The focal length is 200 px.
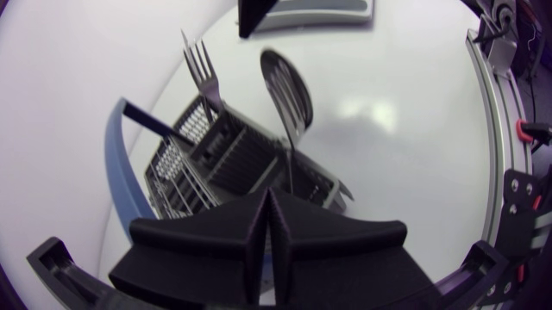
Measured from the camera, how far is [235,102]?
398 mm

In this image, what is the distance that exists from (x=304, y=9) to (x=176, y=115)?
0.45 m

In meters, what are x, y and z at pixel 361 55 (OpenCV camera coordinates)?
(0.170, -0.154, 0.301)

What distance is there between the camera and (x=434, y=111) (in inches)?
7.97

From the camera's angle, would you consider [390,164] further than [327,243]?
Yes

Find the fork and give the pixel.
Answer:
(200, 64)

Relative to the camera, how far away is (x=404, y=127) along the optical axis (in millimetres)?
220

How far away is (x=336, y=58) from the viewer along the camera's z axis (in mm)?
324

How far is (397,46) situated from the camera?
272 mm

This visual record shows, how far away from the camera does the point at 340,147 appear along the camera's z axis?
254 mm

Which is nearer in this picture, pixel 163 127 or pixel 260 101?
pixel 163 127

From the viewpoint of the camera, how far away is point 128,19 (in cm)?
45.4

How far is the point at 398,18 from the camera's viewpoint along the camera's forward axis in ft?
0.97

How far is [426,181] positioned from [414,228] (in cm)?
6.0

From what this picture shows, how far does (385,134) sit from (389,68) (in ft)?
0.41

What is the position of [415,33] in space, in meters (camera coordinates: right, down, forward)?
(0.295, -0.215, 0.263)

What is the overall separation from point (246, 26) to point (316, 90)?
161mm

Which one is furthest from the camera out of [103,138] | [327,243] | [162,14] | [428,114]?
[162,14]
